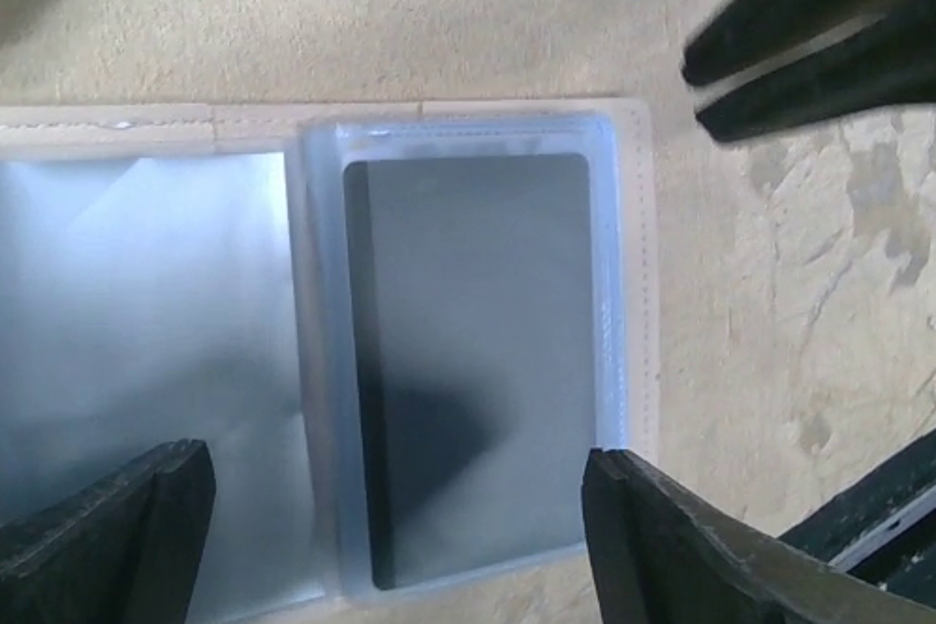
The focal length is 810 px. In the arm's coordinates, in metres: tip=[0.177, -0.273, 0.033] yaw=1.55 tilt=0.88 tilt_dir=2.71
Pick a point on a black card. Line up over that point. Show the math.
Black card: at (472, 369)
Where the gripper would land: (362, 448)
Gap right in the picture: about 0.024 m
Gap up in the picture: about 0.015 m
Picture right, in the arm's axes = (cos(yaw), sin(yaw)) = (cos(1.55), sin(1.55)) = (0.021, 1.000)
Picture up, in the arm's axes = (-sin(yaw), cos(yaw)) = (-1.000, 0.021)
Move = gap right * picture right + gap up * picture up = 0.024 * (0.021, 1.000) + 0.015 * (-1.000, 0.021) = (-0.014, 0.024) m
Target = tip + move = (0.177, -0.273) + (-0.014, 0.024) = (0.163, -0.249) m
Distance to move = sqrt((-0.014)^2 + 0.024^2) = 0.028 m
Lined up to begin with (within 0.02 m)? 0.028 >= 0.02, so no
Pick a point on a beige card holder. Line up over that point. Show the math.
Beige card holder: at (239, 138)
Where the gripper would land: (362, 448)
Gap right in the picture: about -0.023 m
Gap up in the picture: about 0.061 m
Picture right, in the arm's axes = (cos(yaw), sin(yaw)) = (cos(1.55), sin(1.55)) = (0.021, 1.000)
Picture up, in the arm's axes = (-sin(yaw), cos(yaw)) = (-1.000, 0.021)
Move = gap right * picture right + gap up * picture up = -0.023 * (0.021, 1.000) + 0.061 * (-1.000, 0.021) = (-0.061, -0.022) m
Target = tip + move = (0.177, -0.273) + (-0.061, -0.022) = (0.116, -0.295) m
Distance to move = sqrt((-0.061)^2 + (-0.022)^2) = 0.065 m
Lined up to begin with (within 0.02 m)? 0.065 >= 0.02, so no
